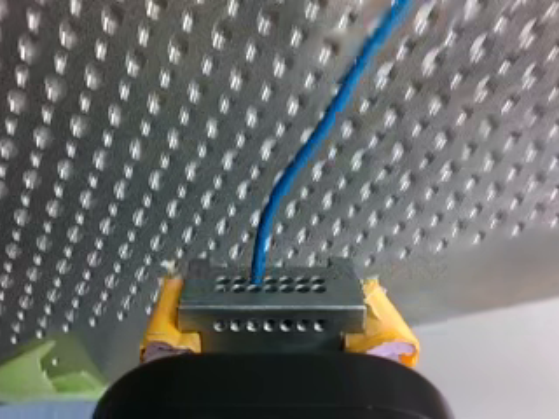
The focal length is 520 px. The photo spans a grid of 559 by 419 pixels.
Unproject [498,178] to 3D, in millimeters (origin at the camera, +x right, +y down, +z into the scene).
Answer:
(110, -15, 269)

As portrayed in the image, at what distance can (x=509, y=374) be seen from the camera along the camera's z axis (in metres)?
0.379

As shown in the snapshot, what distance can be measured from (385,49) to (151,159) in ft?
0.396

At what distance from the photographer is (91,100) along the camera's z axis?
24.1cm

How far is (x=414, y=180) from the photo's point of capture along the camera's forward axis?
0.883 feet

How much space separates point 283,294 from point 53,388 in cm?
34.0

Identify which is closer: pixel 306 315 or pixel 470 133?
pixel 306 315

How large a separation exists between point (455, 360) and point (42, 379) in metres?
0.297

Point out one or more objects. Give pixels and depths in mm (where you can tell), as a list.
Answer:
- perforated block (273, 295): 115 mm
- blue cable (308, 149)

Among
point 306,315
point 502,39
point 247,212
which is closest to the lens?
point 306,315

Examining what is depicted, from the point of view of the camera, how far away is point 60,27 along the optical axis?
0.714ft

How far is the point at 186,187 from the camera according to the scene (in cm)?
27.4

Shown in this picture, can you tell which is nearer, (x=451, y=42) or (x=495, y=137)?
(x=451, y=42)

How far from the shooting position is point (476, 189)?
27.3 centimetres

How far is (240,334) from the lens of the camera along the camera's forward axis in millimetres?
114

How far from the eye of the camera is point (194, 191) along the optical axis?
0.890 ft

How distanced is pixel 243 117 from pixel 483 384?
10.89 inches

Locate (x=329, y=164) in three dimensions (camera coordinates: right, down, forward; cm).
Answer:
(2.5, -2.2, 26.3)
